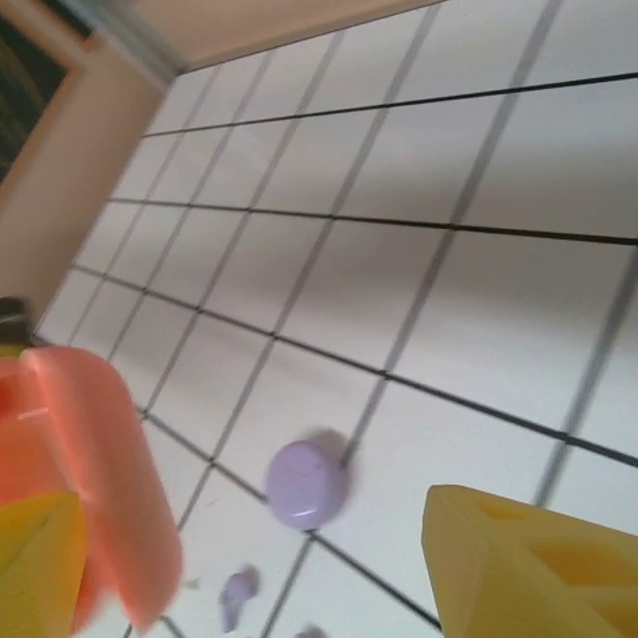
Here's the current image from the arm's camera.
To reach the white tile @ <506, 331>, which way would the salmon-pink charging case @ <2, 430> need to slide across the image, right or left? Right
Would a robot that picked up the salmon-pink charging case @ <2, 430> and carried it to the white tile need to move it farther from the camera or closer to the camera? Farther
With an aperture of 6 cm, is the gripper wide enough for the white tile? No
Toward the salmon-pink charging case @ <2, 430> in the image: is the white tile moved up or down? Down
